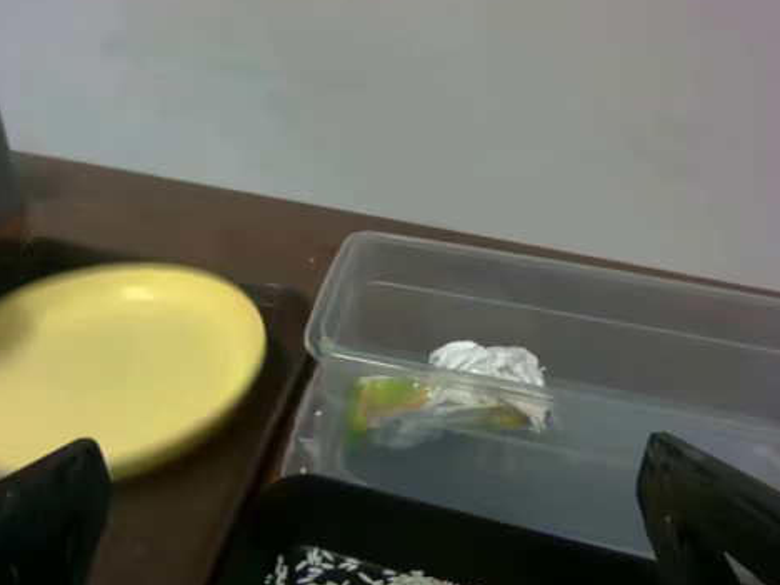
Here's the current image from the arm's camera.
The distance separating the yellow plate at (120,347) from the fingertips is 320 mm.
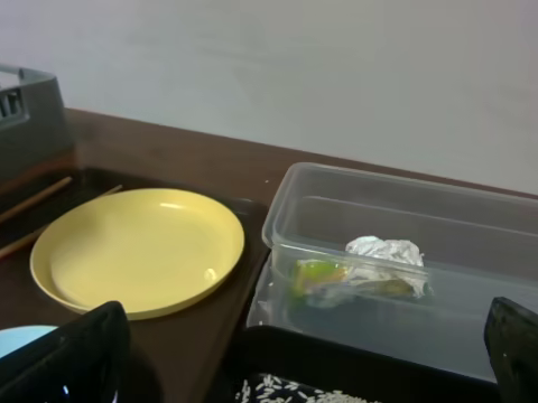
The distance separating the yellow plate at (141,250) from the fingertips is 307 mm.
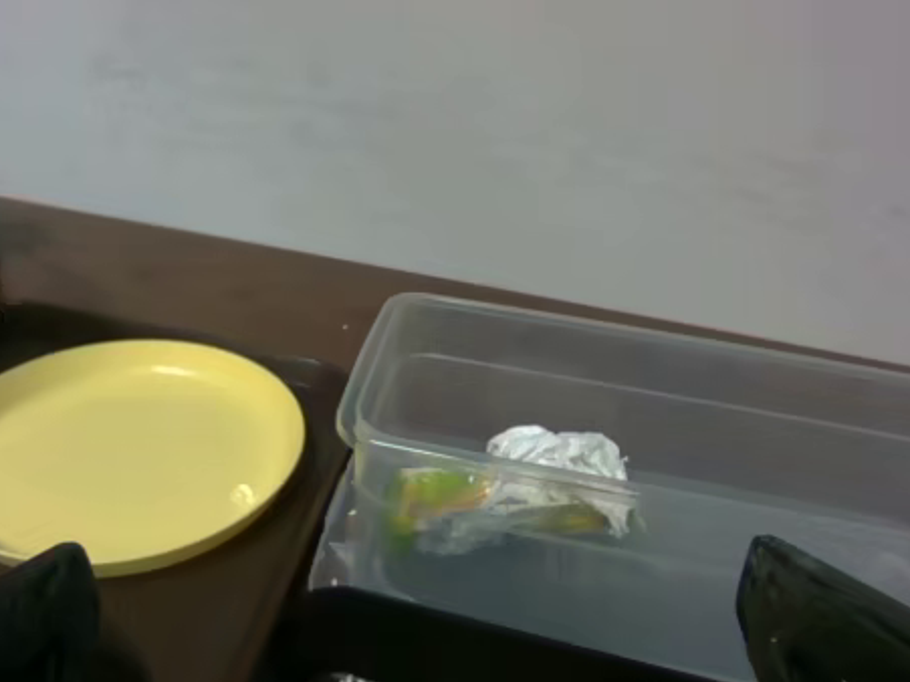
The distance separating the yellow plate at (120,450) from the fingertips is 307 mm.
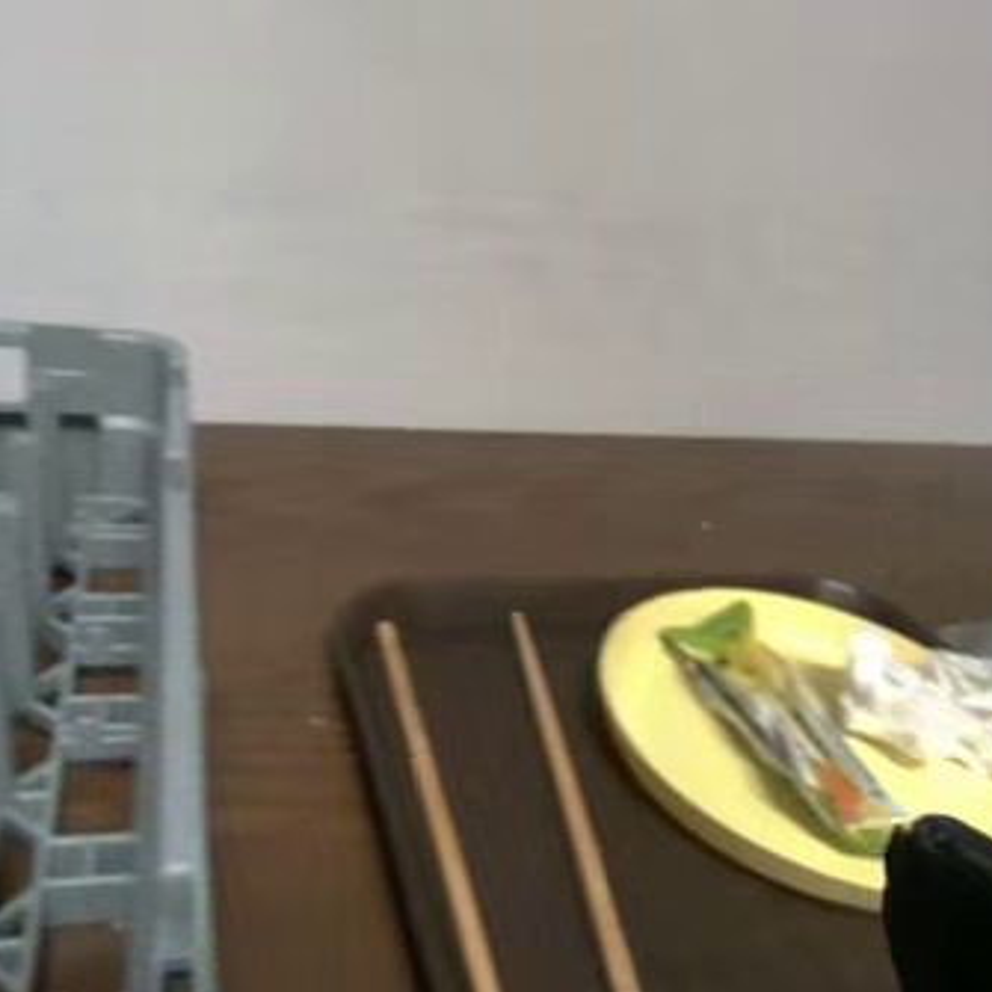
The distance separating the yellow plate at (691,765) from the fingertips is 310 mm.
